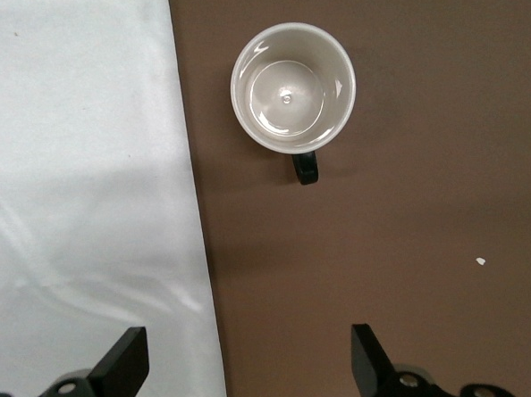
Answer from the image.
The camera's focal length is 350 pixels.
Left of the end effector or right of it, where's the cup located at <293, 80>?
Right.

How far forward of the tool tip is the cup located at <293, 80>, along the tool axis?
19.5 cm.

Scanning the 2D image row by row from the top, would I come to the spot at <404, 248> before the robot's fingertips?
Yes.

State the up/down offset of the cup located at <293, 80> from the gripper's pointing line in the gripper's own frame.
Up 16.0 cm.

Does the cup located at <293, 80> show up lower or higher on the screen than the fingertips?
Higher.

